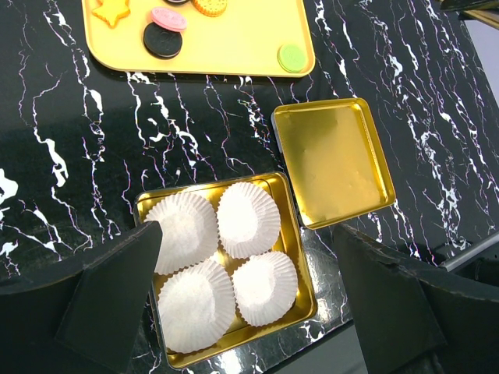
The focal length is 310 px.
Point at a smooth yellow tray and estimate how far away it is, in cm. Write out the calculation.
Position in the image: (238, 42)
Opposite edges: (86, 38), (310, 38)
Size in pixels = 310 − 86 = 224 px
Real size ≈ 30.7 cm
Depth = focal length × real size ÷ size in pixels = 310 × 30.7 ÷ 224 = 42.5 cm
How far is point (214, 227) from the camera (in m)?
0.334
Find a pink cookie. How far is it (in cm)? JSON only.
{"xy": [167, 19], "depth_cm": 36.9}
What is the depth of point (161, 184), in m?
0.351
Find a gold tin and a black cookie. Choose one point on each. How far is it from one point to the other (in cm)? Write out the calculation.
Gold tin: at (330, 146), depth ≈ 45.2 cm
Black cookie: at (164, 43), depth ≈ 37.1 cm
Offset in the image plane ≈ 25.2 cm
Depth offset = 45.2 − 37.1 = 8.1 cm
Total distance = √(offset in the image plane² + depth offset²) = √(25.2² + 8.1²) = 26.5 cm
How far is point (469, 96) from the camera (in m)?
0.610
